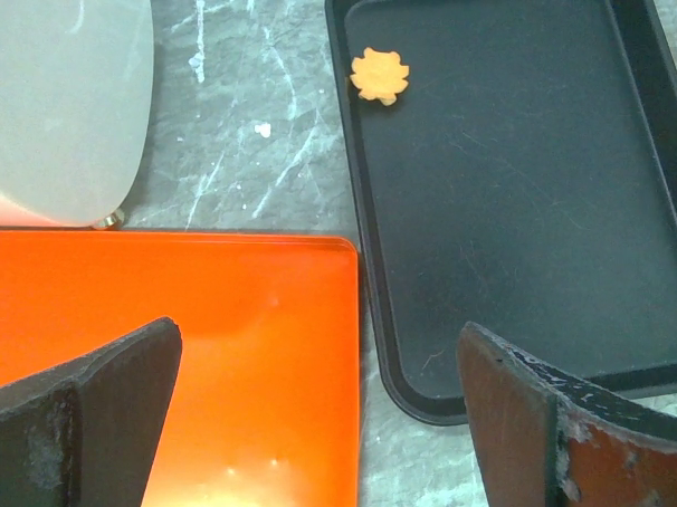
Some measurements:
(1) Suppose the arm on whichever side of the frame is closer handles the orange lid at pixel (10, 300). Is that the right-side arm?
Solution: No
(2) Suppose this photo were printed on window glass so it reads correctly from indoors. Seen from outdoors, is the orange lid to the right or left of the orange cookie?
Solution: Right
